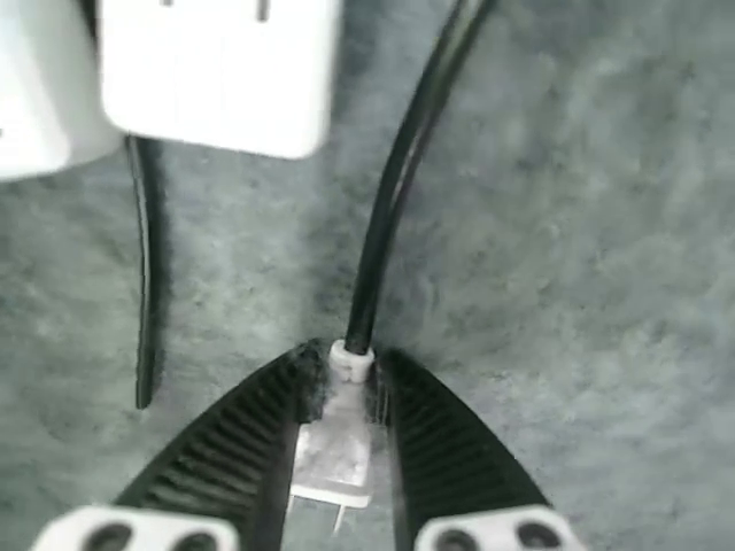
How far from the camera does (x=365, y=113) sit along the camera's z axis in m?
0.098

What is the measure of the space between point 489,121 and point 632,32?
0.095 feet

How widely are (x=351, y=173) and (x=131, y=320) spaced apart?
60 millimetres

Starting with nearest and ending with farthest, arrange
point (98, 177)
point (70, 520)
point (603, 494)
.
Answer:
point (70, 520) → point (98, 177) → point (603, 494)

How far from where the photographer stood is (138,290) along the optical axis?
11.3 centimetres

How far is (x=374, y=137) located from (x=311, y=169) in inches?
0.56

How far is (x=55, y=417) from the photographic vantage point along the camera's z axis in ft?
0.421

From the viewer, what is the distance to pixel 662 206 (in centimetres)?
10.8

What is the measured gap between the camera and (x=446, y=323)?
0.393 feet

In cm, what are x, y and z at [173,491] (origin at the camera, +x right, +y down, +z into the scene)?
(-3.2, 3.4, 8.2)

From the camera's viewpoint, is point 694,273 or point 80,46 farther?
point 694,273

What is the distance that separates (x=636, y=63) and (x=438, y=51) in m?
0.038

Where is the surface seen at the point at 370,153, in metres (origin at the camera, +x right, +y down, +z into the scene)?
(-0.001, -0.024, 0.102)

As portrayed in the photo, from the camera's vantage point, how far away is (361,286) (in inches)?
4.32

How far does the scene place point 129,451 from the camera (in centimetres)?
13.3

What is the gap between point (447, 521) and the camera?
7.8cm

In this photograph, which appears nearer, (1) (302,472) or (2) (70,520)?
(2) (70,520)
